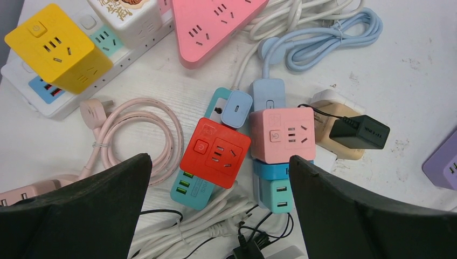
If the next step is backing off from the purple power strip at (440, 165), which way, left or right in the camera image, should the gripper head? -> left
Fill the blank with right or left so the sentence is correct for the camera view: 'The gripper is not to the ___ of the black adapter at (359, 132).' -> right
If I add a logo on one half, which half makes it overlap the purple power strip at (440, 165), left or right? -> right
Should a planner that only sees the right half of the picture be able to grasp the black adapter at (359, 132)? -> yes
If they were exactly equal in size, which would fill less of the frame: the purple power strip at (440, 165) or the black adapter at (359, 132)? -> the purple power strip
